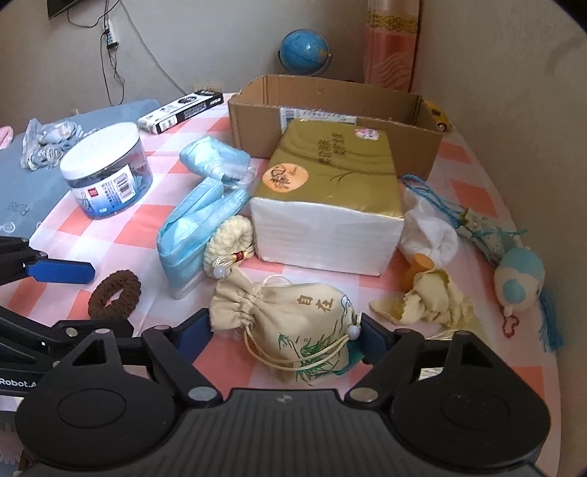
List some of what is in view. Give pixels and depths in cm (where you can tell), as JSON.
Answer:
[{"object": "open cardboard box", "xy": [330, 99], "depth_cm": 33.9}, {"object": "yellow cloth", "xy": [429, 297], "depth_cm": 14.9}, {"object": "gold tissue pack", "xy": [330, 176], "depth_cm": 17.3}, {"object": "scrunchie", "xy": [125, 286], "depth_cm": 17.7}, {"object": "cream knitted ring", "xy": [231, 238]}, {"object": "beige drawstring pouch", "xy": [294, 323], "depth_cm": 12.7}]

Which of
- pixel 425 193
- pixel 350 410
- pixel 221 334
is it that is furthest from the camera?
pixel 425 193

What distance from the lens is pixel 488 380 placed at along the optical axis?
5.1 cm

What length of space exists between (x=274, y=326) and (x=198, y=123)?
1.263 feet

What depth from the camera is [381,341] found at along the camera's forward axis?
10.2 cm

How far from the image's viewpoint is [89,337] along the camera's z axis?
72mm

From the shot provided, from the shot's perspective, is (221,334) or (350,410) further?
(221,334)

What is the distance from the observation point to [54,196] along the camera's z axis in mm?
488

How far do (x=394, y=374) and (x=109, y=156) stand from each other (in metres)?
0.274

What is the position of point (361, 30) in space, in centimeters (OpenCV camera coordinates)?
(33.1, -96.0, 86.0)

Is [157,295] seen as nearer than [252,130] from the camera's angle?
Yes

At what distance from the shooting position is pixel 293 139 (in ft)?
0.685

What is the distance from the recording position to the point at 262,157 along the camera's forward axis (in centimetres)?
29.7

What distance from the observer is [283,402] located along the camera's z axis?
5.5 centimetres

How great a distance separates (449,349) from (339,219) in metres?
0.104

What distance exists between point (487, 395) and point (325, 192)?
0.139 metres

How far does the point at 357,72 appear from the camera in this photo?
102.1 cm

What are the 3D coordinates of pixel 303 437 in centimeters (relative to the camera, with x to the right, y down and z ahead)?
(0.4, 3.6, 4.4)
